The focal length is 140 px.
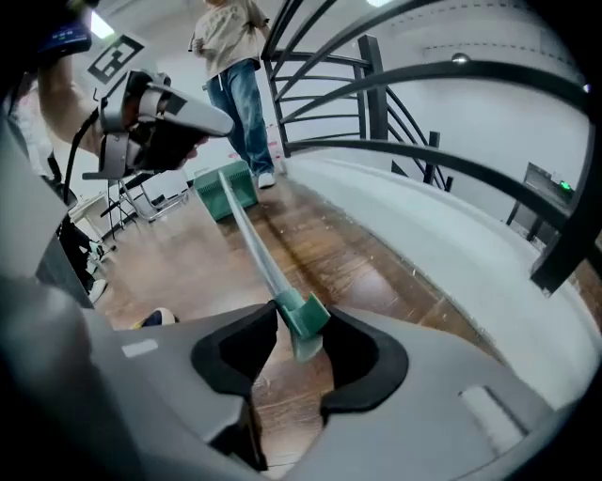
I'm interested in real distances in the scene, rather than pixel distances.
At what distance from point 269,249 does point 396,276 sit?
328 mm

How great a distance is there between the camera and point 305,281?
0.30 meters

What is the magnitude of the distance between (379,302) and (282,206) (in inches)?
19.52

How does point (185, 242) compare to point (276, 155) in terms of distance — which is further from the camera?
point (276, 155)

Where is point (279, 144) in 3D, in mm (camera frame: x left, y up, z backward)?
(321, 1376, -1868)

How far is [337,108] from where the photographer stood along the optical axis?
6.473 ft

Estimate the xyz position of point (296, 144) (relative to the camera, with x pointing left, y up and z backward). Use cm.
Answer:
(3.1, 58.8, -80.3)

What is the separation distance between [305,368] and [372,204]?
15.92 inches

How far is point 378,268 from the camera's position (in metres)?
0.29

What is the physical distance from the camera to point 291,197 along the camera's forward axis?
651 mm

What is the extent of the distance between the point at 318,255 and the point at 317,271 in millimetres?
52

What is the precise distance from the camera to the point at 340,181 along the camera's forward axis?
47.5 centimetres

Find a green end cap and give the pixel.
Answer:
(303,320)

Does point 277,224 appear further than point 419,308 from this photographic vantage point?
Yes

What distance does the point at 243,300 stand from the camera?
0.947ft

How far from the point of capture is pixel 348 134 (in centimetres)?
116.9

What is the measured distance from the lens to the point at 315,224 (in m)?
0.46

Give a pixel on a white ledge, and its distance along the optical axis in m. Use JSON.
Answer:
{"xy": [423, 226], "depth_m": 0.249}

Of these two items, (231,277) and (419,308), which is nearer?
(419,308)
